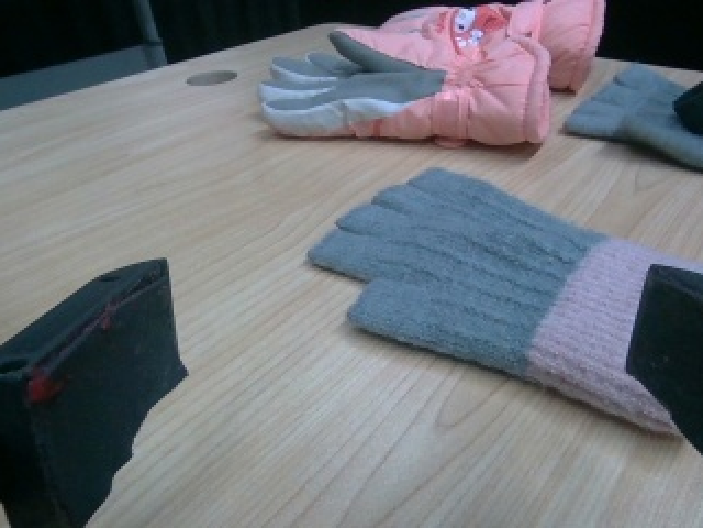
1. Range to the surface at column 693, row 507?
123 millimeters
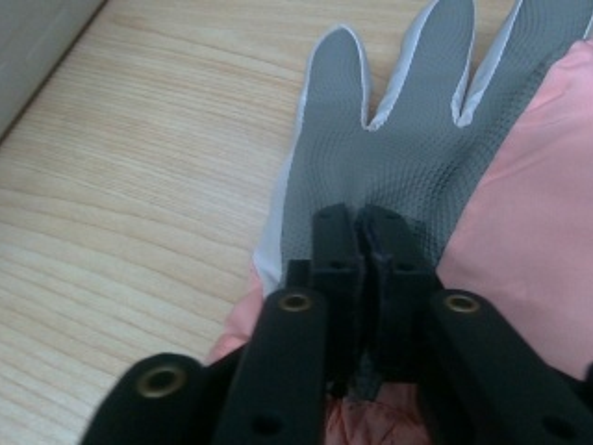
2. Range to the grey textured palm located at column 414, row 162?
108 millimeters
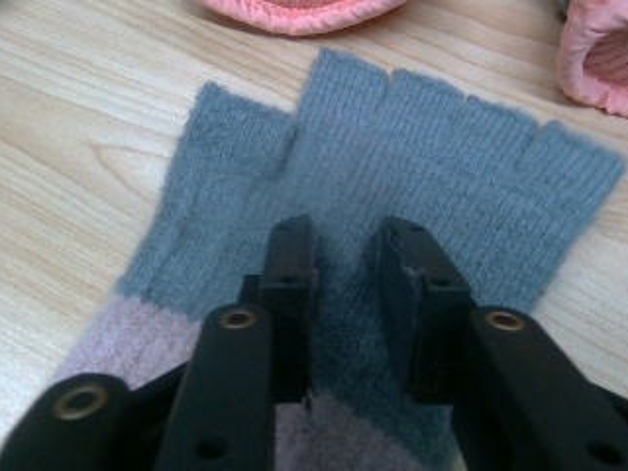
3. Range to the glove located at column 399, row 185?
107 millimeters
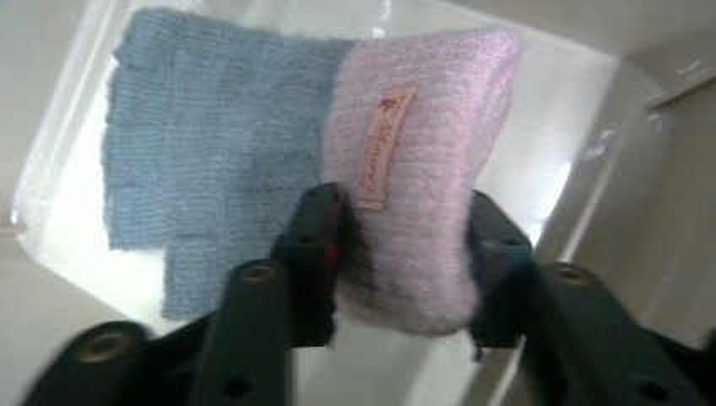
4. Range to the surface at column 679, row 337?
124 millimeters
